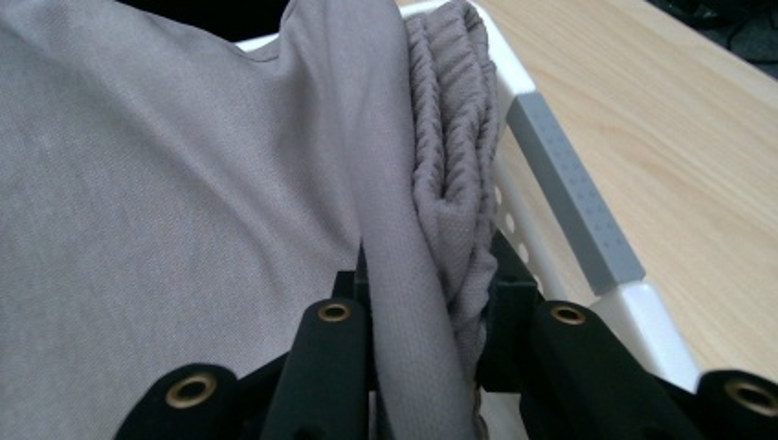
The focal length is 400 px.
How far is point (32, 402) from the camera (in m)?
0.159
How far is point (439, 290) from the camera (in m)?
0.073
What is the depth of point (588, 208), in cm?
12.7
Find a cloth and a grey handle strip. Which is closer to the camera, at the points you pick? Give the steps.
Cloth: at (204, 189), depth: about 18.4 cm
Grey handle strip: at (608, 261), depth: about 11.9 cm
Depths: 11.9 < 18.4
Closer to the camera: grey handle strip
